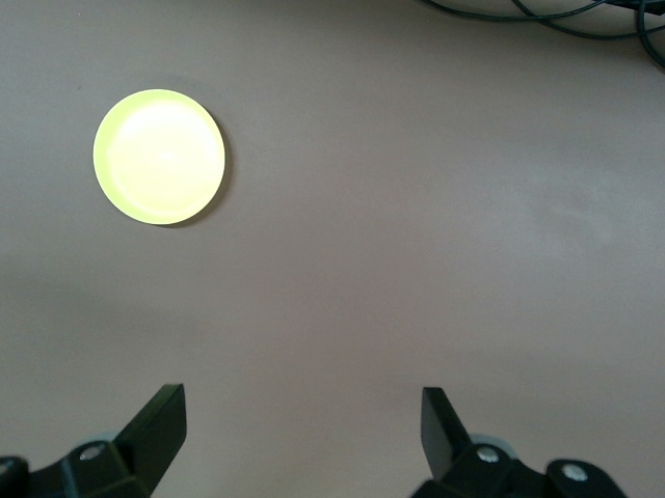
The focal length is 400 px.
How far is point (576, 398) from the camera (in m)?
0.57
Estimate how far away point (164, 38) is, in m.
0.56
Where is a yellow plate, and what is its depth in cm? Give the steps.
Location: (158, 153)
Edge pixels: (158, 89), (158, 223)
Size in the image = 223 - 89 = 134 px
Real size ~ 18.5 cm
Distance from the camera = focal length * real size / size in the image = 400 * 18.5 / 134 = 55.2 cm
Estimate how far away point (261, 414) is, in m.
0.59
